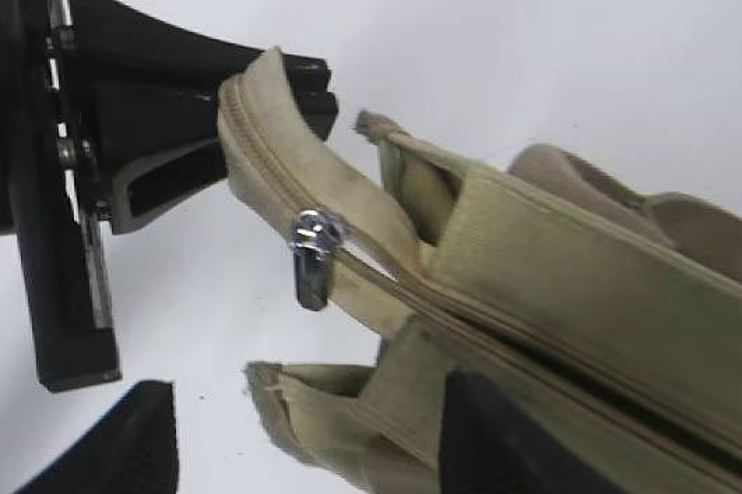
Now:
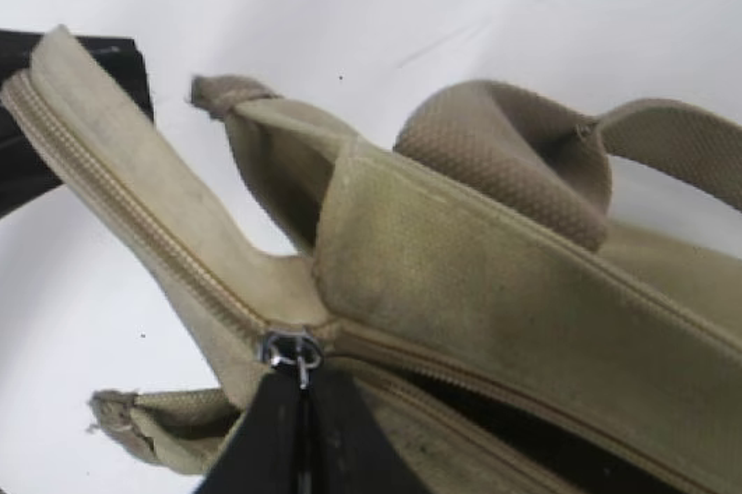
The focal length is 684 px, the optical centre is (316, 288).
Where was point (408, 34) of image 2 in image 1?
[464, 144]
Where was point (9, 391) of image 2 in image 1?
[50, 440]
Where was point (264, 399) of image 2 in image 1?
on the gripper
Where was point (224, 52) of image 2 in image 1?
hidden
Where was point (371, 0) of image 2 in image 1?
[432, 115]
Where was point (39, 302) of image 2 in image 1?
hidden
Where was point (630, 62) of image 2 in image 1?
[654, 177]
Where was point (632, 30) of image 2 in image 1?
[655, 153]
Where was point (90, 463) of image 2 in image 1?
out of view
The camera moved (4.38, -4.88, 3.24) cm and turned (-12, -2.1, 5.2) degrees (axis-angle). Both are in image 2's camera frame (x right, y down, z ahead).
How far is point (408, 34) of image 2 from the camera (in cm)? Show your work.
Same point in image 1: (464, 144)
Lens distortion: small
Corrected for the turn = (464, 144) rotated by (12, 2.1, -5.2) degrees = (481, -32)
Parallax in x = 481 − 408 = 73 px
Pixels from centre = 481 − 316 = 165 px
Depth = (focal length × move right − pixels from centre × move ahead) / parallax = (684 × 4.38 − 165 × 3.24) / 73 = (2995.92 − 534.6) / 73 = 2461.32 / 73 = 33.7 cm
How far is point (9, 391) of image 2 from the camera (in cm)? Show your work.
Same point in image 1: (50, 440)
Lens distortion: small
Corrected for the turn = (50, 440) rotated by (12, 2.1, -5.2) degrees = (93, 315)
Parallax in x = 93 − 9 = 84 px
Pixels from centre = 93 − 316 = -223 px
Depth = (focal length × move right − pixels from centre × move ahead) / parallax = (684 × 4.38 − (-223) × 3.24) / 84 = (2995.92 − (-722.52)) / 84 = 3718.44 / 84 = 44.3 cm
